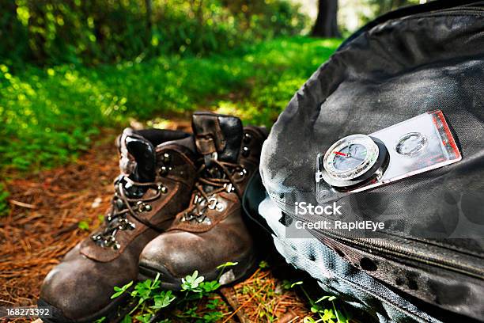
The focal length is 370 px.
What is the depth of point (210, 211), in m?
0.432
